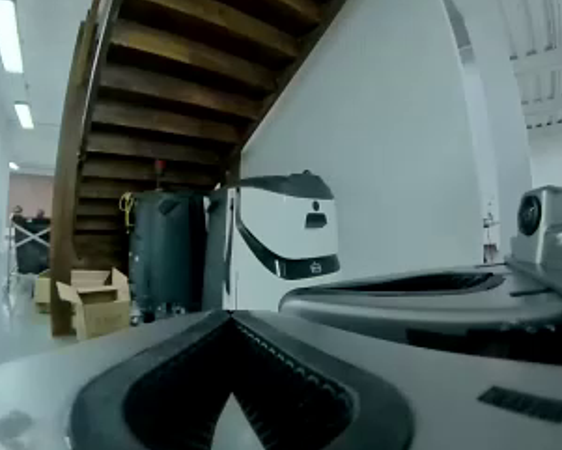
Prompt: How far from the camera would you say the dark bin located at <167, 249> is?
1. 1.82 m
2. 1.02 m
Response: 1

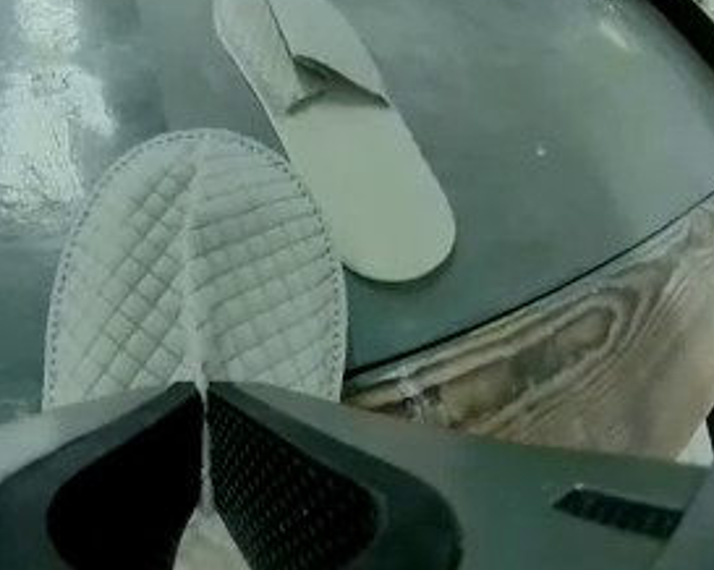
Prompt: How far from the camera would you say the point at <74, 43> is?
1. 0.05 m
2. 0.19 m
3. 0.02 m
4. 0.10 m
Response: 2

